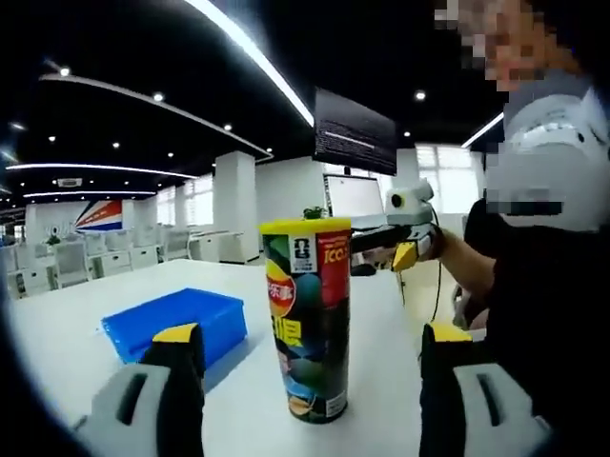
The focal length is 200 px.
Looking at this photo, is the point at (184,240) or the tall chip can at pixel (308,318) farther from where the picture was taken?
the point at (184,240)
Looking at this photo, is the point at (259,203) or the point at (218,253) farther from where the picture was taken?
the point at (259,203)
Looking at this photo, is the point at (364,148) or the point at (236,327) farther from where the picture was taken?
the point at (364,148)
Straight-line distance, the tall chip can at pixel (308,318) to the point at (236,327)?
~23 cm
The point at (250,238) is how far from the camera?
~430 cm
please estimate depth for the point at (234,211)
~414 cm
How far does the point at (250,238) sit from the point at (234,211)?
~68 cm
